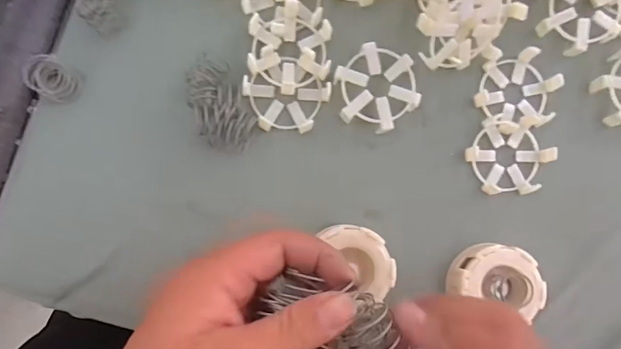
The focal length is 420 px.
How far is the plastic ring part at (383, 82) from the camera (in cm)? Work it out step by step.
Endpoints: (376, 44), (376, 133)
Real span ≈ 6.2 cm
Span in pixels = 133 − 44 = 89 px
Distance = focal length × real span ÷ span in pixels = 420 × 6.2 ÷ 89 = 29.3 cm
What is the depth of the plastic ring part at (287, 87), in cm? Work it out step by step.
Endpoints: (286, 42), (286, 130)
Real span ≈ 6.1 cm
Span in pixels = 130 − 42 = 88 px
Distance = focal length × real span ÷ span in pixels = 420 × 6.1 ÷ 88 = 29.1 cm
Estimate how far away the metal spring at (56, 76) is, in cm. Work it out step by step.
Endpoints: (26, 64), (75, 99)
Real span ≈ 3.9 cm
Span in pixels = √((75 − 26)² + (99 − 64)²) = 60 px
Distance = focal length × real span ÷ span in pixels = 420 × 3.9 ÷ 60 = 27.3 cm
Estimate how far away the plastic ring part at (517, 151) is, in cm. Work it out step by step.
Endpoints: (464, 156), (558, 156)
Real span ≈ 6.7 cm
Span in pixels = 558 − 464 = 94 px
Distance = focal length × real span ÷ span in pixels = 420 × 6.7 ÷ 94 = 29.9 cm
